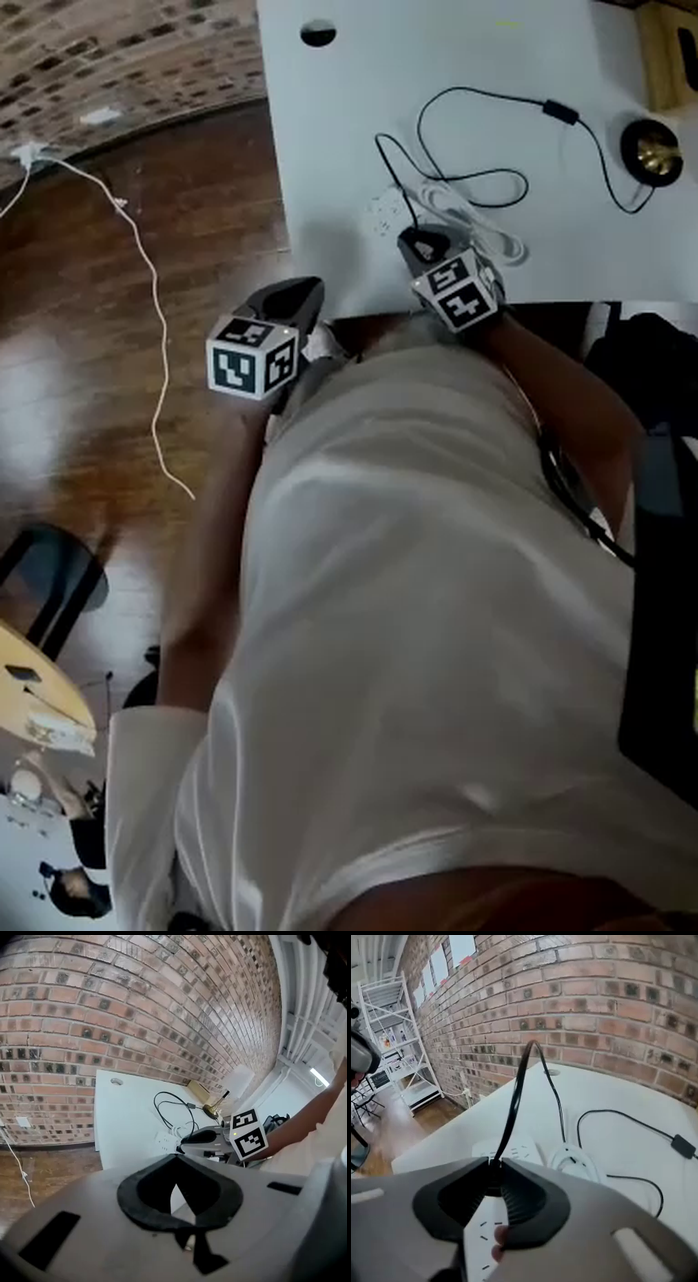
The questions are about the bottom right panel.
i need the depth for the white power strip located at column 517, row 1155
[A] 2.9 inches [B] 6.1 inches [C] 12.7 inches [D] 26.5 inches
B
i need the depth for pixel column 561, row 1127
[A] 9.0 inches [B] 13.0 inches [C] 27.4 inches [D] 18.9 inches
A
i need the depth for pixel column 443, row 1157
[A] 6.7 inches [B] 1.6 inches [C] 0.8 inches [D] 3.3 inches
A
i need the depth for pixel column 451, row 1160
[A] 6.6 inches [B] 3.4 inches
A
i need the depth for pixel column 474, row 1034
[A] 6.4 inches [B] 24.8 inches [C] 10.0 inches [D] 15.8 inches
B
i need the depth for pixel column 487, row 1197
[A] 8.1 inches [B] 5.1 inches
B
